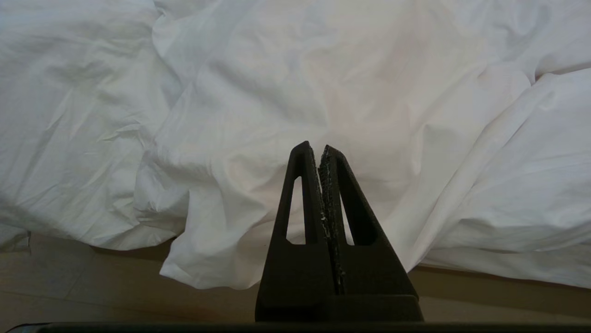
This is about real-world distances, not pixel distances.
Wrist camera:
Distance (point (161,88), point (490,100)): 35.7 centimeters
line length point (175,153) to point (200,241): 7.1 centimeters
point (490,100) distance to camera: 29.5 centimeters
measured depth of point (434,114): 28.3 centimeters
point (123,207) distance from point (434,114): 35.6 centimeters
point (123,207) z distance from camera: 34.8 centimeters
